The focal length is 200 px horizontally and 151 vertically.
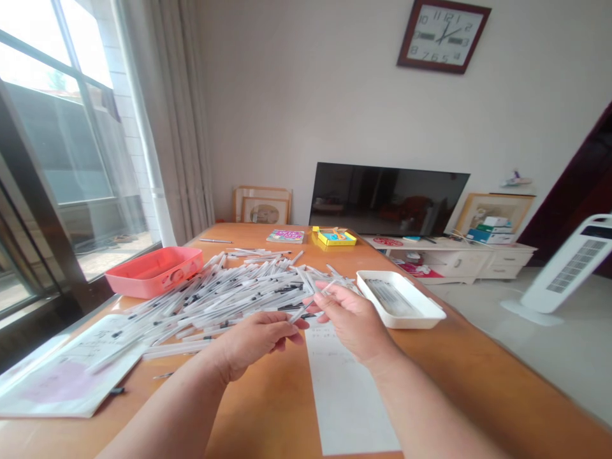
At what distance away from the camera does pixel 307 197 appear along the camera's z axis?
5.377 ft

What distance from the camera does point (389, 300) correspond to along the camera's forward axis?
0.489 m

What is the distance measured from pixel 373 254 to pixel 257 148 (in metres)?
1.233

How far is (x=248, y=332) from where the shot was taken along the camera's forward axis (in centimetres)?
24.8

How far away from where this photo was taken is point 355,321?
0.259m

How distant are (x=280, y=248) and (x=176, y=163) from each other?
799 mm

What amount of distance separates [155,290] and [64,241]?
59.2cm

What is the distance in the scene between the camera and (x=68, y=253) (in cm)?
70.9

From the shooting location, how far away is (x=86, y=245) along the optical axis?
247.4 cm

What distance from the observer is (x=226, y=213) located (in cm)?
188.0

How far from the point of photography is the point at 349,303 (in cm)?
29.0

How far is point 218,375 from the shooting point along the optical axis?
21.0 cm

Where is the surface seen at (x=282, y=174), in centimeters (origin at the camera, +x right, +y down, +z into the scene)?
(-18.9, -58.0, 164.3)

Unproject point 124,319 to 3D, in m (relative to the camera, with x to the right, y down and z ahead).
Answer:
(-0.359, 0.236, 0.377)

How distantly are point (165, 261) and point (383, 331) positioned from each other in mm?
639

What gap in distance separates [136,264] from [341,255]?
26.82 inches

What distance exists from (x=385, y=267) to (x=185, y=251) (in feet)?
2.229

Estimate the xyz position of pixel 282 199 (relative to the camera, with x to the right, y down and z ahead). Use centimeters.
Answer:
(-21.1, -34.4, 178.7)
